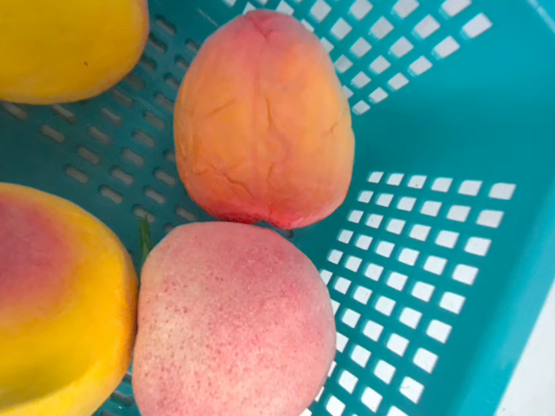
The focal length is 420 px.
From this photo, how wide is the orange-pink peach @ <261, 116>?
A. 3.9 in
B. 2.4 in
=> B
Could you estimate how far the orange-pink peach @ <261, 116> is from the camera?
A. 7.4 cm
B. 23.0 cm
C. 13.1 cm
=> C
